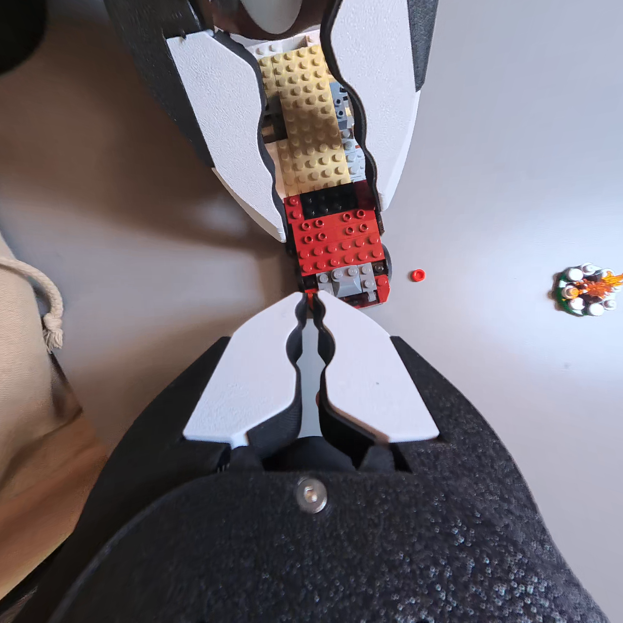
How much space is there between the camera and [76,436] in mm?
184

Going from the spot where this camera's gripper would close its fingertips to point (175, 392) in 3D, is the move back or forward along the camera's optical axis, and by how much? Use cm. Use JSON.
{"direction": "back", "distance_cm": 6.9}

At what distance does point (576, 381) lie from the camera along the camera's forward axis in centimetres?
16.3

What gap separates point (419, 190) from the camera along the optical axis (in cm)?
17.6

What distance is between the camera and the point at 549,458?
16.1 cm

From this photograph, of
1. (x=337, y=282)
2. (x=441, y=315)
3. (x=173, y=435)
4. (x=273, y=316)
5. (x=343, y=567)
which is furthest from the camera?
(x=441, y=315)

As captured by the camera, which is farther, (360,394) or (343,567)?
(360,394)

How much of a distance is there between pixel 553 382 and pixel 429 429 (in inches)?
6.23

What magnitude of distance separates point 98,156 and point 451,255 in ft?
0.849

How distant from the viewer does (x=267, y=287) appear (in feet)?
0.584

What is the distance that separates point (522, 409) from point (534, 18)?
0.262 m

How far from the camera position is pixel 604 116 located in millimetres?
172

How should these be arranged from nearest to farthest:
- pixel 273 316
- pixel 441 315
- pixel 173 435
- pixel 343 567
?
pixel 343 567 < pixel 173 435 < pixel 273 316 < pixel 441 315

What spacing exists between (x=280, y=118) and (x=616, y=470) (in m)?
0.301

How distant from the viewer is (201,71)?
9.2 cm

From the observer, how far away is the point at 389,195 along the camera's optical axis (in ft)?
0.462

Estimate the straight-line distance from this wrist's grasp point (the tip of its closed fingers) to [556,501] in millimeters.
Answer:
195

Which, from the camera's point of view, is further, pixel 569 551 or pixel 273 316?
pixel 569 551

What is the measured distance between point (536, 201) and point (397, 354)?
0.553ft

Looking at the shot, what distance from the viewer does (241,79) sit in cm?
9.5

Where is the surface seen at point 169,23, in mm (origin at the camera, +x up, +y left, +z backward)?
(91, 45, -83)

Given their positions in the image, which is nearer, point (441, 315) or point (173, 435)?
point (173, 435)

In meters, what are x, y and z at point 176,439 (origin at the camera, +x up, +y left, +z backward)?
(-0.031, 0.032, -0.063)

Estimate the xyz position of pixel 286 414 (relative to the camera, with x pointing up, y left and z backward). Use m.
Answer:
(-0.027, 0.007, -0.069)

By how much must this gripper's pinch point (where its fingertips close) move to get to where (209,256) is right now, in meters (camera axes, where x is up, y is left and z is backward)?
(0.030, 0.070, -0.037)

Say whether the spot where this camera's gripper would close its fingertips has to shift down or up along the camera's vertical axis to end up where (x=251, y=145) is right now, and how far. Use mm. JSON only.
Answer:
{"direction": "up", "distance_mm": 62}

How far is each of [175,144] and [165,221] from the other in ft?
0.185
